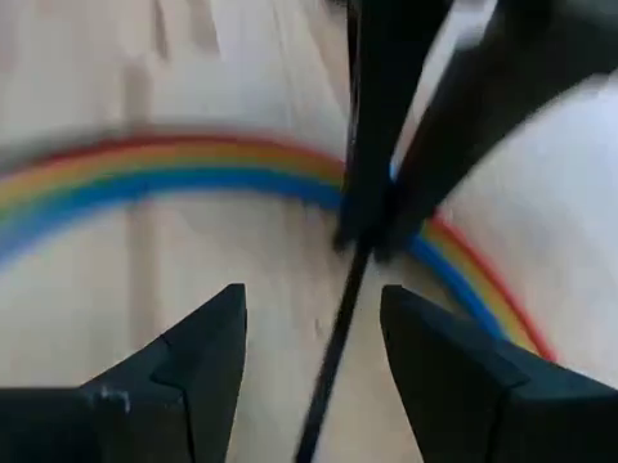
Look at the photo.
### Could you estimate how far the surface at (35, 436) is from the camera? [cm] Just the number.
3.3

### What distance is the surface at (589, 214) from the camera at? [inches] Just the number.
6.2

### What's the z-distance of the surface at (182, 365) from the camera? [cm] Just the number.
6.1

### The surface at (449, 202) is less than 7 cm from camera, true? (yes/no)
No.

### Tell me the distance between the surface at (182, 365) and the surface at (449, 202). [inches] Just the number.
4.7

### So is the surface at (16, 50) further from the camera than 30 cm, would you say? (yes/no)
No.

